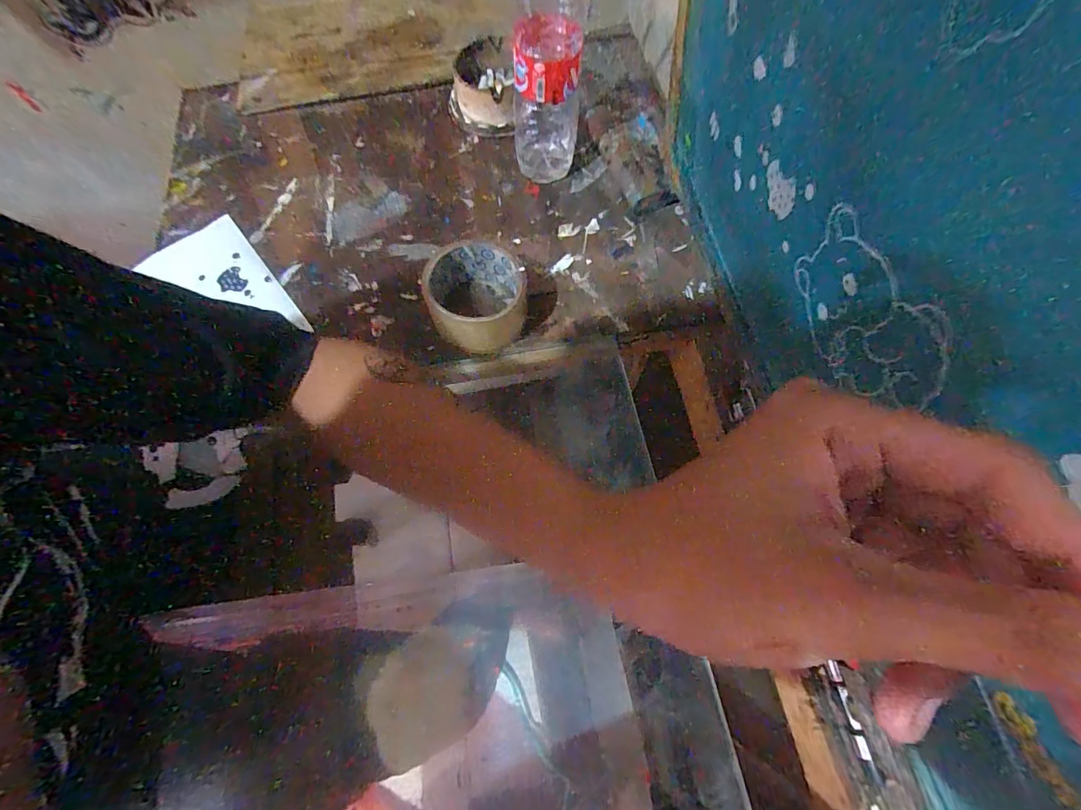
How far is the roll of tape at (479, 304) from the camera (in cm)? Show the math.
Edge pixels: (473, 240), (473, 354)
Actual size ~ 10.2 cm
Size in pixels = 354 - 240 = 114 px
Focal length ~ 460 px
Distance = focal length * actual size / size in pixels = 460 * 10.2 / 114 = 41.2 cm
